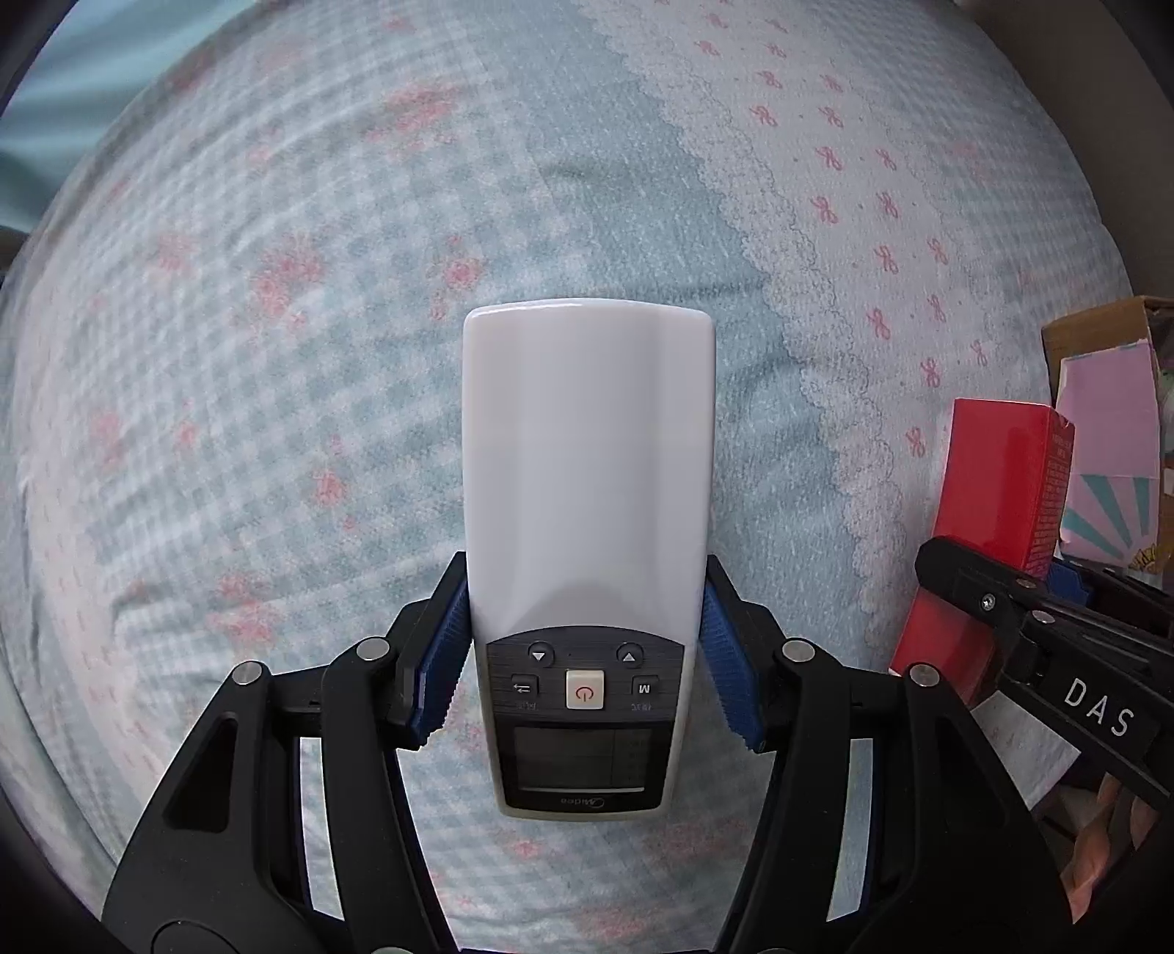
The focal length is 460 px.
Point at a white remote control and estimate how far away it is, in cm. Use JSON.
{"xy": [585, 398], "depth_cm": 9.8}
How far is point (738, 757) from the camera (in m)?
0.173
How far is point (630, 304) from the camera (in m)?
0.097
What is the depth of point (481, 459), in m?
0.100
